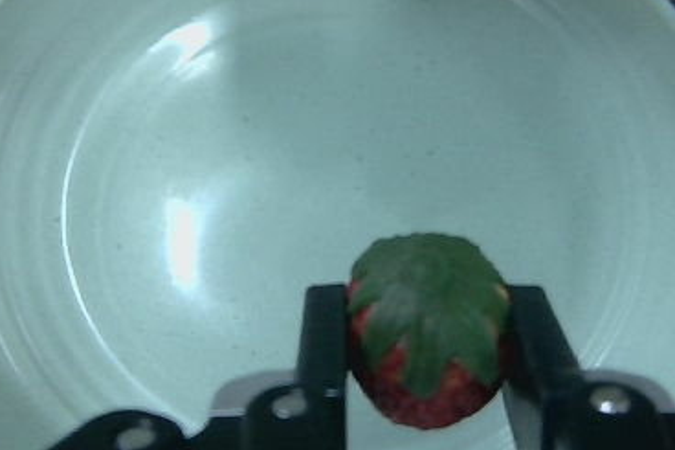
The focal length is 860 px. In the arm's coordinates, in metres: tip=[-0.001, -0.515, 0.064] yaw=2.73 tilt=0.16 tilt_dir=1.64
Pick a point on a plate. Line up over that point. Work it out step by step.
Plate: pixel (281, 59)
Where the gripper would land: (428, 333)
Gap right in the picture: about -0.028 m
Gap up in the picture: about 0.038 m
Picture right, in the arm's axes = (cos(yaw), sin(yaw)) = (cos(2.73), sin(2.73)) = (-0.916, 0.400)
Picture up, in the arm's axes = (-sin(yaw), cos(yaw)) = (-0.400, -0.916)
Move = gap right * picture right + gap up * picture up = -0.028 * (-0.916, 0.400) + 0.038 * (-0.400, -0.916) = (0.010, -0.046) m
Goal = tip + move = (-0.001, -0.515) + (0.010, -0.046) = (0.009, -0.561) m
Distance to move = sqrt(0.010^2 + (-0.046)^2) = 0.047 m
Lined up to begin with (within 0.02 m)? 0.047 >= 0.02, so no
